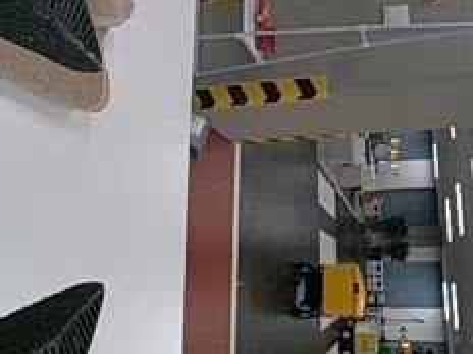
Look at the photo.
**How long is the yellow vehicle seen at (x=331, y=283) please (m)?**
0.75 metres.

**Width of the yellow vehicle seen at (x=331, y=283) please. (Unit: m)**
0.52 metres.

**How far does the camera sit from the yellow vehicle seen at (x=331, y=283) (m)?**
4.67 metres.

